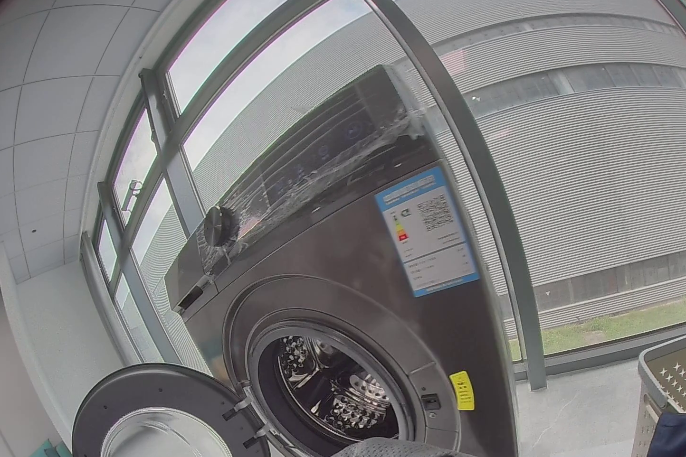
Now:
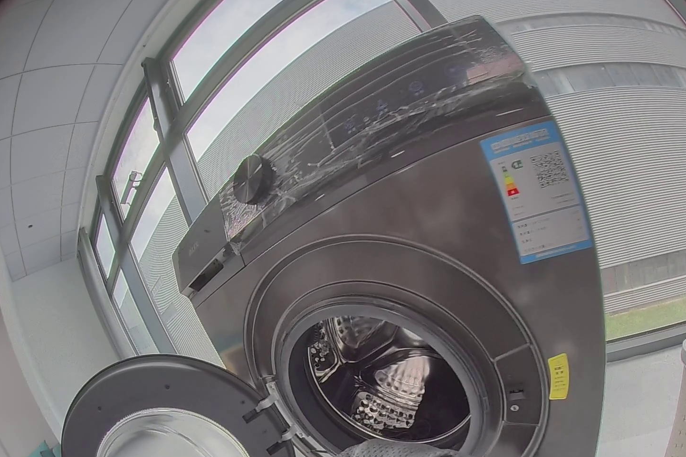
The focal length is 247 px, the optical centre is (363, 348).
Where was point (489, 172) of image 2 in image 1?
[383, 221]
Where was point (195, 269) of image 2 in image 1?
[182, 291]
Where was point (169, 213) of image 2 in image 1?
[167, 221]
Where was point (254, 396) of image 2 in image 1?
[233, 398]
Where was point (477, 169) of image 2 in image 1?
[374, 219]
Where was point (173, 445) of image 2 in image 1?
[167, 439]
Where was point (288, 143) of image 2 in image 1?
[240, 197]
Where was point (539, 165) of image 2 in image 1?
[425, 211]
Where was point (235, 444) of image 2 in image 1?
[217, 439]
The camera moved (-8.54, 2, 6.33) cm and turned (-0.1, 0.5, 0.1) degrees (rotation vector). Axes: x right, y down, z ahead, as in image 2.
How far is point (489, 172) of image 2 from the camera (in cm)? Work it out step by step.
In image 1: (383, 221)
Lens distortion: too large to triangulate
Estimated depth ≈ 16.1 cm
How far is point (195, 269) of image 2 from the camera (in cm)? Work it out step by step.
In image 1: (182, 291)
Lens distortion: too large to triangulate
Estimated depth ≈ 35.2 cm
